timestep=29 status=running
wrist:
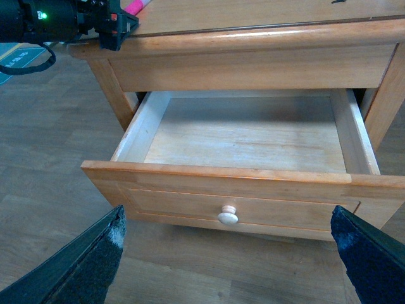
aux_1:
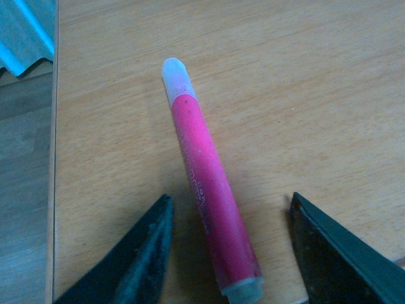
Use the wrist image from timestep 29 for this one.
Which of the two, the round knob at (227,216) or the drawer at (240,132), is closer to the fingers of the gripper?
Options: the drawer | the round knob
the round knob
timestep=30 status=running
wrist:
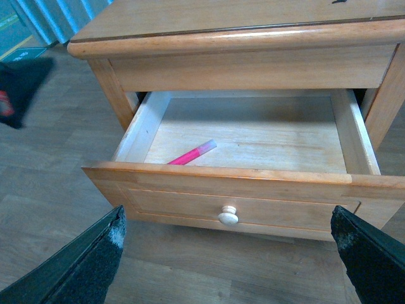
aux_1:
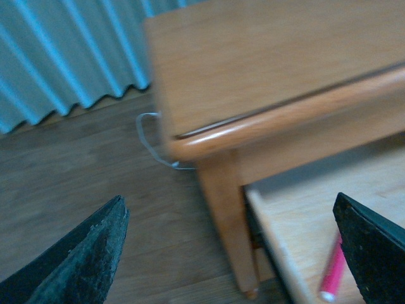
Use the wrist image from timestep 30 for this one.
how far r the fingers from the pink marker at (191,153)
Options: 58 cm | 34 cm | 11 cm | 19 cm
34 cm
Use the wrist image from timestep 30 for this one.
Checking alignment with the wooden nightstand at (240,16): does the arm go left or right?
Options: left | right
right
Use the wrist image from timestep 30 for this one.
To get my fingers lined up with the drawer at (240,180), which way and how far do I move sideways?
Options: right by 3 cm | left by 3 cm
right by 3 cm
